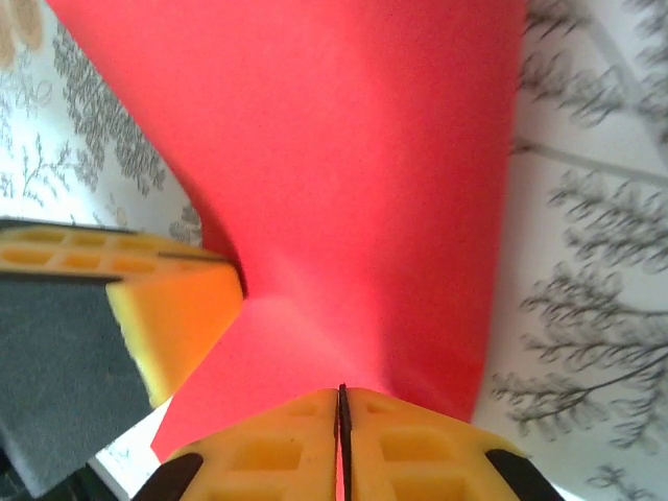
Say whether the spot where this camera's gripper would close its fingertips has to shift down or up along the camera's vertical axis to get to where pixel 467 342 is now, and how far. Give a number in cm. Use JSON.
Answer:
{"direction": "up", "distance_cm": 1.7}

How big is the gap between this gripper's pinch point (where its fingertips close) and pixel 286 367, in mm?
33

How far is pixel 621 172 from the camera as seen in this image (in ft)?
0.193

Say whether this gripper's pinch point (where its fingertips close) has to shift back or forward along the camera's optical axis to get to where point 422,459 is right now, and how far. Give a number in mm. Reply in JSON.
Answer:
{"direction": "back", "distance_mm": 22}

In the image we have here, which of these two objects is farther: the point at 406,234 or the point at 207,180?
the point at 207,180

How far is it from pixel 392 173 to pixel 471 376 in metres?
0.044

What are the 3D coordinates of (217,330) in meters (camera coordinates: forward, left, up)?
(0.117, 0.034, -0.023)

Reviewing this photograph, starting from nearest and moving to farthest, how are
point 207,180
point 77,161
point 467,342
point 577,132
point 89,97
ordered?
point 577,132 < point 467,342 < point 207,180 < point 89,97 < point 77,161

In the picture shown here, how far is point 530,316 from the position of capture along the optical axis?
0.074 metres

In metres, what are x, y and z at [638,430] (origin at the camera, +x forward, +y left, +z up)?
(0.069, -0.051, -0.031)

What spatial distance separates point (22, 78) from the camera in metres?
0.185

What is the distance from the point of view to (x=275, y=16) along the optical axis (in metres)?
0.083

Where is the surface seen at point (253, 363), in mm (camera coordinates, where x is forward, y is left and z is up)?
(133, 27, -37)

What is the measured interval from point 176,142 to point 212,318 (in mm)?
55

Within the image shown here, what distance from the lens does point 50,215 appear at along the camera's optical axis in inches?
8.69

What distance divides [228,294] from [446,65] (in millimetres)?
86

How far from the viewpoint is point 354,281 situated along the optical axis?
0.093 metres

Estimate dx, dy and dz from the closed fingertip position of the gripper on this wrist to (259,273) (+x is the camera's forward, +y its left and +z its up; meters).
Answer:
(0.024, 0.023, 0.029)

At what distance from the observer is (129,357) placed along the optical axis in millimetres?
96

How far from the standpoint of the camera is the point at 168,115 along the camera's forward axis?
0.123 m

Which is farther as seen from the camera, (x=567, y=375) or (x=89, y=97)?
(x=89, y=97)

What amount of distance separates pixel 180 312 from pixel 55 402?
0.033 metres

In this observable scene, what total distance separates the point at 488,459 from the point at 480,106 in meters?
0.055

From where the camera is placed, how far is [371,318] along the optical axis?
93 millimetres

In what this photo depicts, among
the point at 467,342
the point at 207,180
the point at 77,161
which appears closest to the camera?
the point at 467,342

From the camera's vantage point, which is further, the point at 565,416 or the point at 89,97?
the point at 89,97

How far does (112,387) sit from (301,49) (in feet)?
0.289
